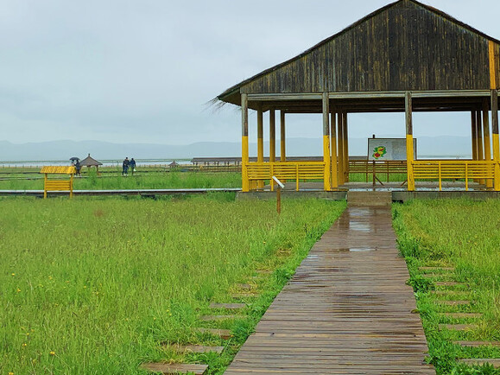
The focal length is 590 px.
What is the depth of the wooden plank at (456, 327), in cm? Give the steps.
Edges: (440, 327), (477, 327)
Actual span ~ 36.9 cm
Span in the image = 477 - 440 = 37 px
Distance = focal length * actual span / span in the image = 590 * 36.9 / 37 = 588.4 cm
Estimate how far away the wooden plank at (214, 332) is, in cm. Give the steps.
Edges: (195, 330), (231, 332)
Actual span ~ 35.1 cm
Span in the image = sqrt((231 - 195)**2 + (332 - 330)**2) = 36 px
Distance = focal length * actual span / span in the image = 590 * 35.1 / 36 = 575.2 cm
